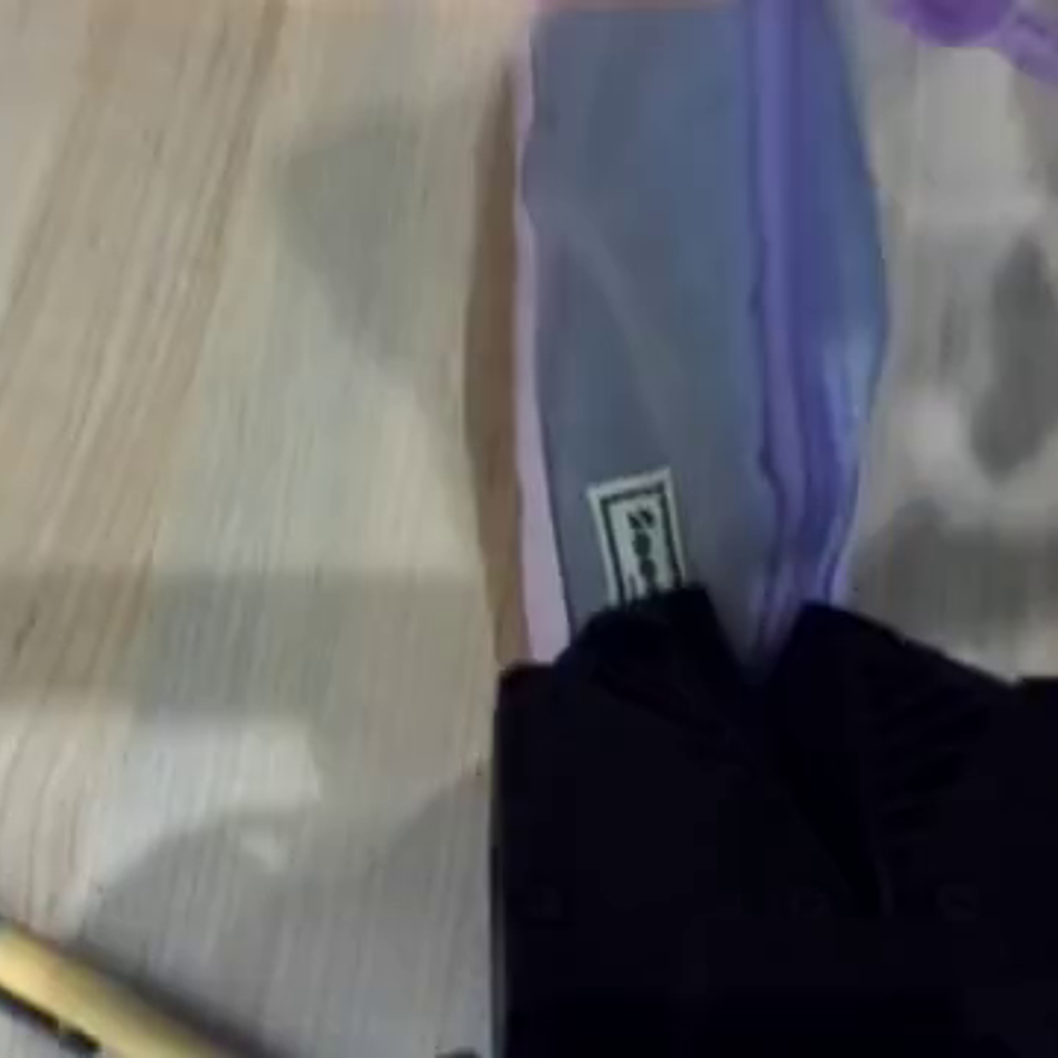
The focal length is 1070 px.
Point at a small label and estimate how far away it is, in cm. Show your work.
Location: (636, 504)
Endpoints: (599, 546), (676, 529)
Apparent size = sqrt((676 - 599)^2 + (546 - 529)^2) = 79 px
True size: about 1.3 cm
Distance = focal length * true size / apparent size = 1070 * 1.3 / 79 = 17.6 cm
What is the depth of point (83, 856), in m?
0.231
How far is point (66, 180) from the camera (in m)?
0.257
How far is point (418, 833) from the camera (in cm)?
24.7
